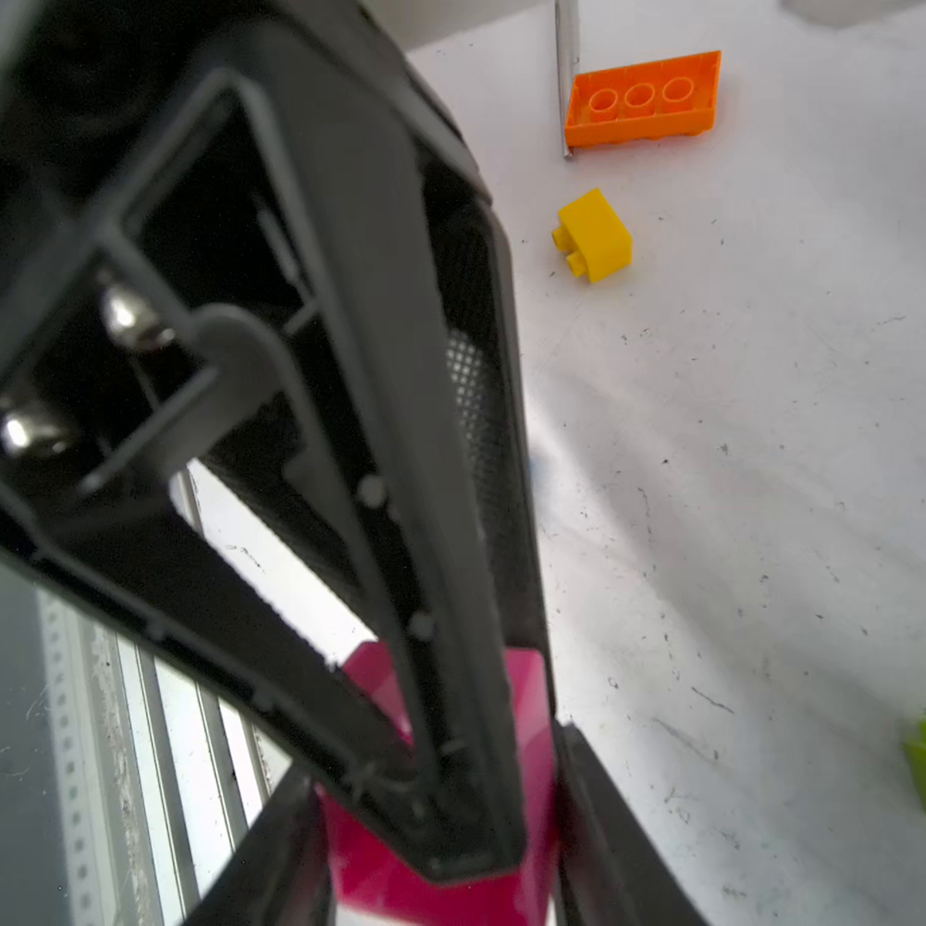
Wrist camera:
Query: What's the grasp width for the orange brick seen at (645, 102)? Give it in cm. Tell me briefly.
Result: Something like 3.8 centimeters.
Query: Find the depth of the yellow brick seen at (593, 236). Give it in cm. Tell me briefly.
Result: Estimated at 22.4 centimeters.
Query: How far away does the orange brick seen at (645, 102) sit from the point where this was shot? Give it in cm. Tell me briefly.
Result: About 24.9 centimeters.
